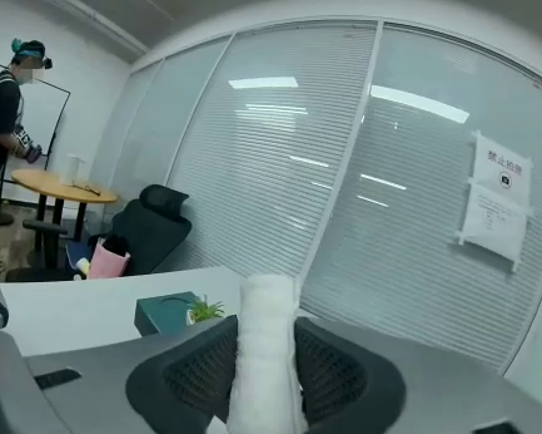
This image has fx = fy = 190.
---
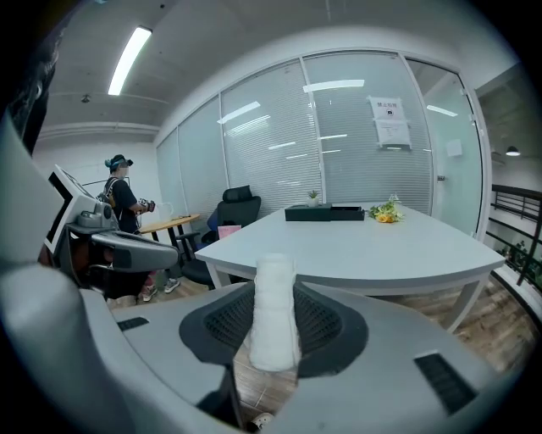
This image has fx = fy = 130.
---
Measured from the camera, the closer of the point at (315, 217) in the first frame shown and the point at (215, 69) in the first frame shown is the point at (315, 217) in the first frame shown.
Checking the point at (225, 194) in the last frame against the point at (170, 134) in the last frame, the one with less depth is the point at (225, 194) in the last frame.
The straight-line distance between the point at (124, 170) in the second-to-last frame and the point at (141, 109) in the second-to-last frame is 0.71 m.
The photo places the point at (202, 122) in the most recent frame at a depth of 1.51 m.
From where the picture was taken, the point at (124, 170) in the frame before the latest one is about 1.63 m away.
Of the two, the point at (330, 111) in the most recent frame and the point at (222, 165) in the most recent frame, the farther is the point at (222, 165) in the most recent frame.
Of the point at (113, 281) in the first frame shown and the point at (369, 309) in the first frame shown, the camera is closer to the point at (113, 281) in the first frame shown.
